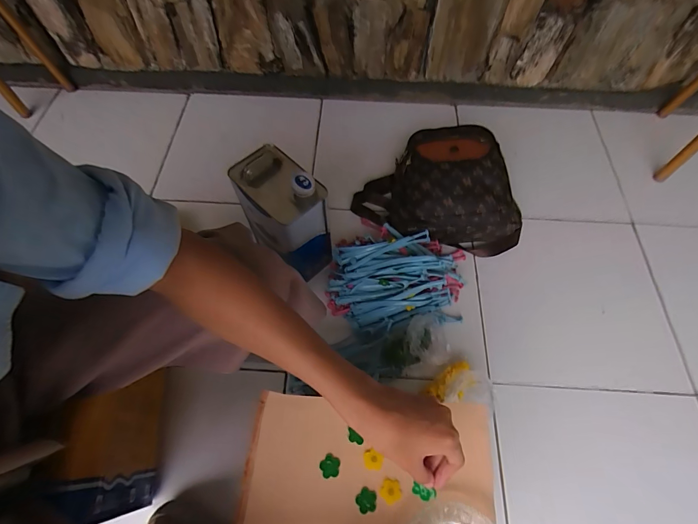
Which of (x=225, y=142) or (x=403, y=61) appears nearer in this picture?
(x=403, y=61)

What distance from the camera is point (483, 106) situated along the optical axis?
40.15 inches

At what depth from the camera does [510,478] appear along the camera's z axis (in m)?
0.639

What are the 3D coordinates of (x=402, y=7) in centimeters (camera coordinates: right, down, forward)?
(12.4, -58.3, 81.1)

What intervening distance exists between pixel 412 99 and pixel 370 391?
0.922 meters

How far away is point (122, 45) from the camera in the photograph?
91.2 centimetres

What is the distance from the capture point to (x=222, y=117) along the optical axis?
1.066 meters

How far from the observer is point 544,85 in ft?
3.164

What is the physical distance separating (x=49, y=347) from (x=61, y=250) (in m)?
0.204

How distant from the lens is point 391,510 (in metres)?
0.392

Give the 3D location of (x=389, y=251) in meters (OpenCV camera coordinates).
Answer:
(0.081, -0.020, 0.716)

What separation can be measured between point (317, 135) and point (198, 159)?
1.322 feet

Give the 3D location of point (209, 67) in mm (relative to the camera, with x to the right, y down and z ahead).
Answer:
(-375, -523, 949)

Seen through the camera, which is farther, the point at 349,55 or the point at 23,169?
the point at 349,55

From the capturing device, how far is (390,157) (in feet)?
3.636

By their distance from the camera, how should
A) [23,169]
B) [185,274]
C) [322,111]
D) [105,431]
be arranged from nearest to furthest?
[23,169] < [185,274] < [105,431] < [322,111]

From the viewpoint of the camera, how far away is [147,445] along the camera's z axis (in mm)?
566

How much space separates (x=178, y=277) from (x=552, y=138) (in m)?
1.135

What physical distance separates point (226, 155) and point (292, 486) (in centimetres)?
101.9

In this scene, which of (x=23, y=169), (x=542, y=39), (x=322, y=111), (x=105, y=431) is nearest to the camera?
(x=23, y=169)

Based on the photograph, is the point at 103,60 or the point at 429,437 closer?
the point at 429,437

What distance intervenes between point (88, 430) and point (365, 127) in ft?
3.158

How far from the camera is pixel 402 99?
1.010 m
